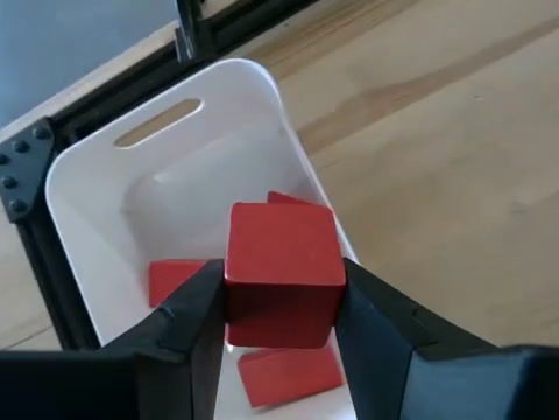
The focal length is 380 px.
What's the camera depth reading for the red block located at <284, 275>?
=> 3.6 inches.
How wide is the red block located at <284, 275>, so I know how far to open the claw?
=> 1.1 inches.
